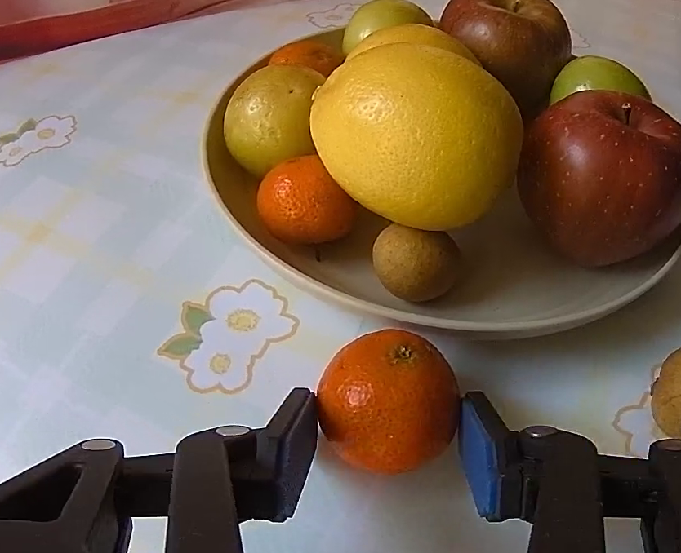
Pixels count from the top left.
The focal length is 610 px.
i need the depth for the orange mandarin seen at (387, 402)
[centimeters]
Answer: 14.0
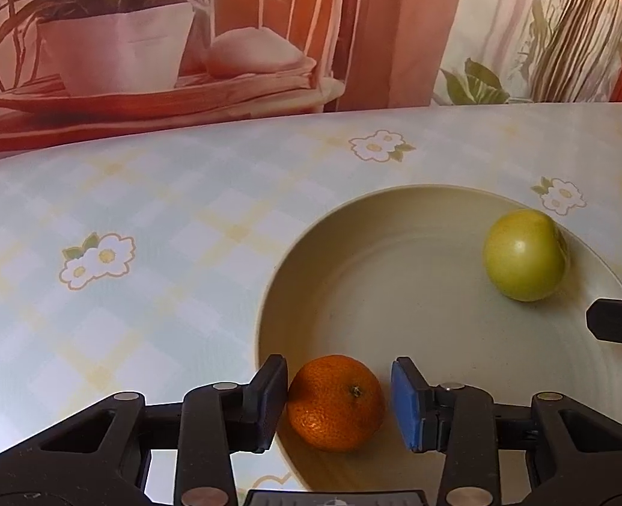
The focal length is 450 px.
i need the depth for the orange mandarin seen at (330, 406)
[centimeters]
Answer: 15.1
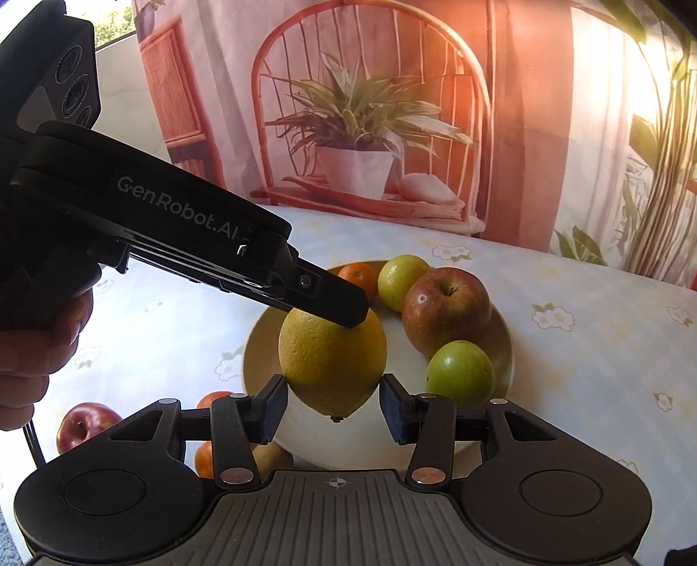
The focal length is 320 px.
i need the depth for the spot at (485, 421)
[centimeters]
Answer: 8.3
